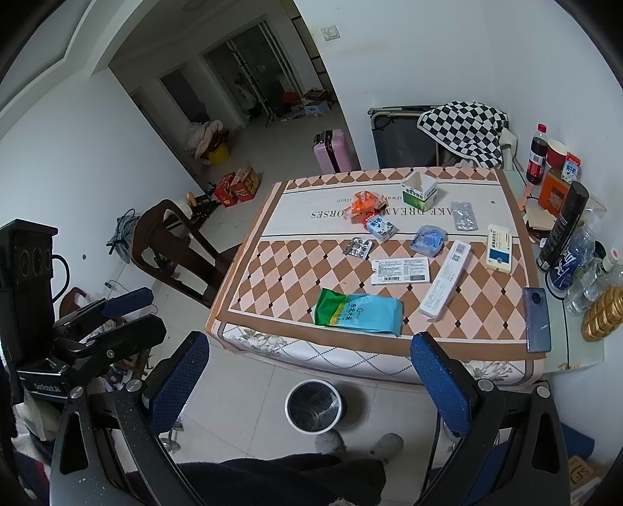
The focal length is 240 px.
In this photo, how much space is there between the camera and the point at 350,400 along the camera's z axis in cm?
105.1

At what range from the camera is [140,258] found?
0.926 meters

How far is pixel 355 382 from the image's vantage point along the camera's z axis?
3.606ft

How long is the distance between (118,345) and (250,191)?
7.948 ft

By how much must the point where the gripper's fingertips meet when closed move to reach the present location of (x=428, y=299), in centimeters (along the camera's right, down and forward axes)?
(24.7, 3.8, 32.8)

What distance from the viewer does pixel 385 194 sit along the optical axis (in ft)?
2.367

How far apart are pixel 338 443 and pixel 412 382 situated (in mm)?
787

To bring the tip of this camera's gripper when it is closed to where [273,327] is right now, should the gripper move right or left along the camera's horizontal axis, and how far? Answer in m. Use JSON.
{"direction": "left", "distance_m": 0.095}

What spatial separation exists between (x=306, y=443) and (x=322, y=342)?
34.33 inches

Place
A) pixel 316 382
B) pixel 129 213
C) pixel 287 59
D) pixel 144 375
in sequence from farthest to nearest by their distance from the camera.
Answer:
1. pixel 287 59
2. pixel 129 213
3. pixel 144 375
4. pixel 316 382

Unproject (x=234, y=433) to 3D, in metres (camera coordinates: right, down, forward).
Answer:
(-0.451, 1.007, 1.123)

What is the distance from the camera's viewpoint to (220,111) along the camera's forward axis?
12.208ft

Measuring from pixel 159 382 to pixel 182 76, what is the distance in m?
5.031

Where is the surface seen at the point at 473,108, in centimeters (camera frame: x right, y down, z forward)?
(83.3, -79.6, 81.5)

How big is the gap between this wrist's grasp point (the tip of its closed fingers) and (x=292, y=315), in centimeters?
48.4

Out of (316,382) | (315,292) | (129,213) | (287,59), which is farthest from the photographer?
(287,59)

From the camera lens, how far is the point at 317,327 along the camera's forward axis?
558 millimetres

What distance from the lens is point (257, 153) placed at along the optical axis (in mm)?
3053

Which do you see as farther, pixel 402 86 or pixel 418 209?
pixel 402 86

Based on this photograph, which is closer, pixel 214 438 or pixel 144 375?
pixel 214 438

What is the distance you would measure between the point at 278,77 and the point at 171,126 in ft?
6.699

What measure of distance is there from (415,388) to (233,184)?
7.561 ft

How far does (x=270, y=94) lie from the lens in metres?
3.608

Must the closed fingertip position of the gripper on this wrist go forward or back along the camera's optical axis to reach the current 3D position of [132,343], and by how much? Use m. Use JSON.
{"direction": "back", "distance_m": 0.026}

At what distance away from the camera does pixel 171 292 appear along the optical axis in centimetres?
206.2

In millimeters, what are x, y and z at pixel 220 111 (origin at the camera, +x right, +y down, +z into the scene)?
(-1731, -2947, 3731)

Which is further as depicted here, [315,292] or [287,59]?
[287,59]
